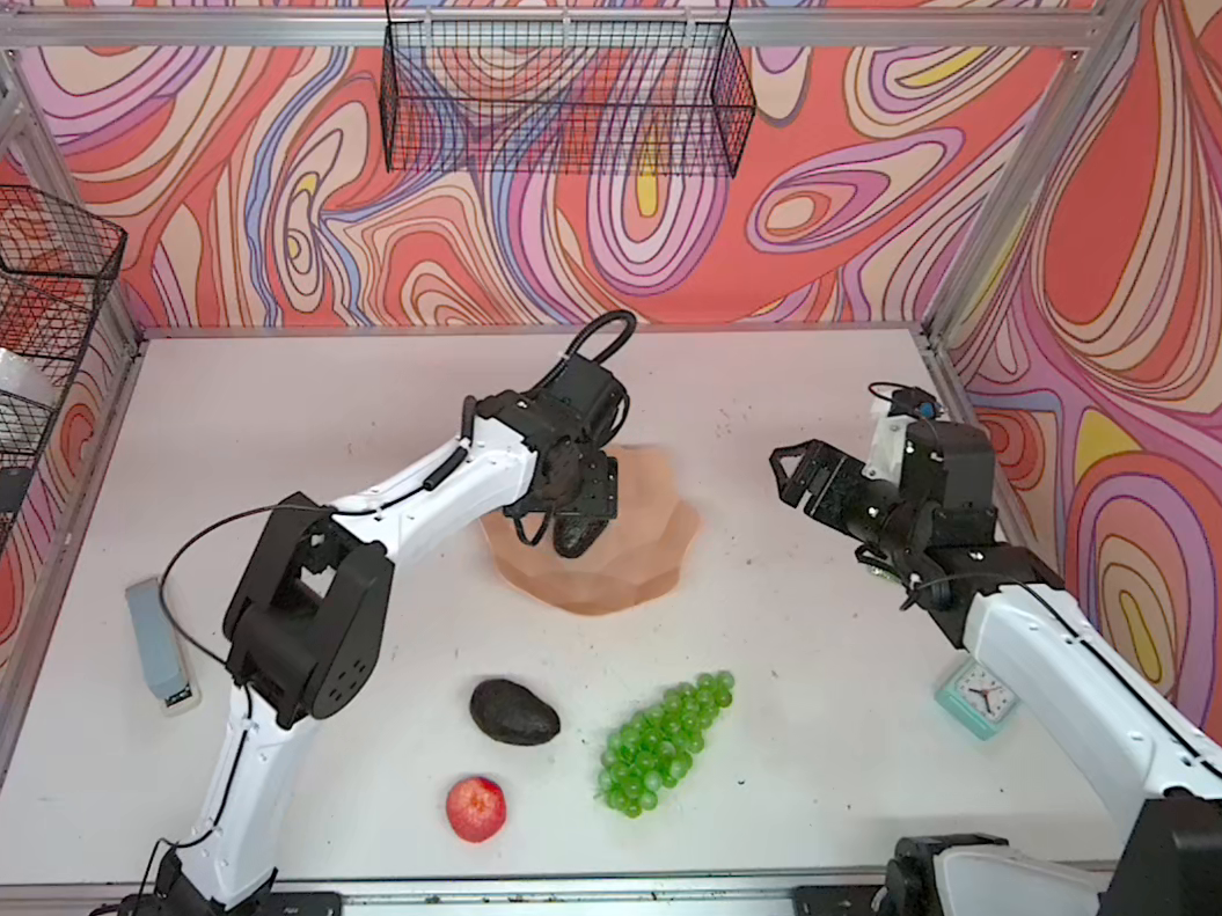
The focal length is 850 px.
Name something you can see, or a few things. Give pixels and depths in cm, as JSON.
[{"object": "green grape bunch", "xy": [644, 759], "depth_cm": 81.3}, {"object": "dark avocado", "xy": [510, 712], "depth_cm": 83.2}, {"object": "red peach fruit", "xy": [476, 806], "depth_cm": 78.2}]
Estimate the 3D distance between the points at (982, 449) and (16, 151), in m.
1.049
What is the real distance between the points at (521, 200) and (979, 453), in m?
0.667
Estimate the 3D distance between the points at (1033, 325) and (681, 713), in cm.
68.2
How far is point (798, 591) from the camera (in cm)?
100.2
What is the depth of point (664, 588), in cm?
91.8
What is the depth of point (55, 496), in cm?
107.5
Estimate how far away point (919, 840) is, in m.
0.686
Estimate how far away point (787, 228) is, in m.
1.161
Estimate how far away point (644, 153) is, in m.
1.081
